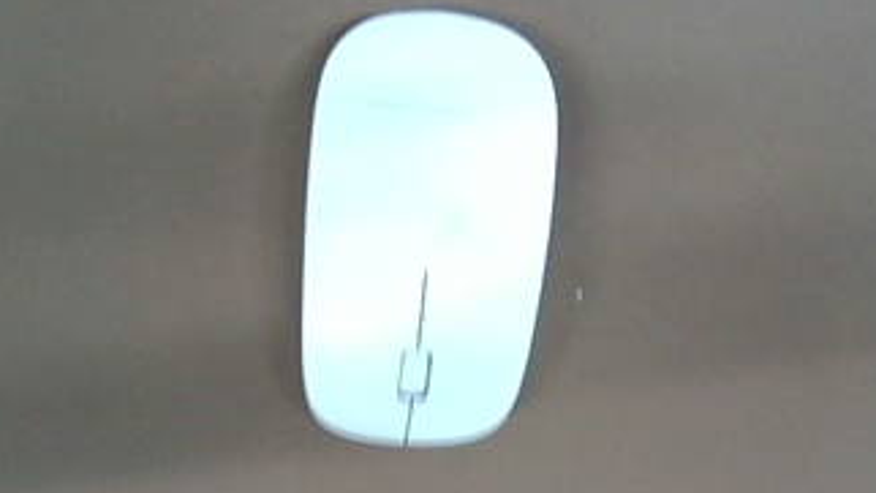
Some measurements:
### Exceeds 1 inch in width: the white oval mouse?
yes

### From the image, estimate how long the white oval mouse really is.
Looks like 4.4 inches.

